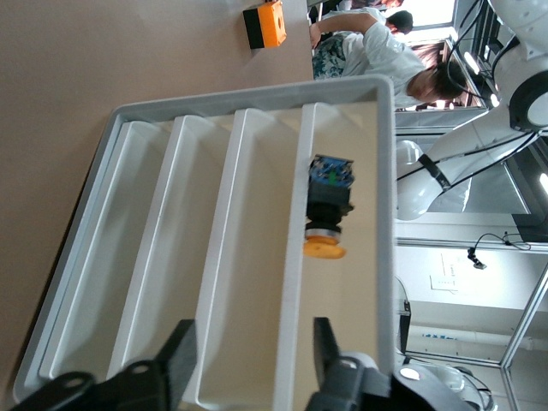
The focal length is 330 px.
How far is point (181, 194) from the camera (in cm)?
31.1
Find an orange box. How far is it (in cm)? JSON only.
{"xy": [263, 24], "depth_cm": 66.0}
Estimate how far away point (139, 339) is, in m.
0.262
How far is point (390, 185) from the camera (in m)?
0.233
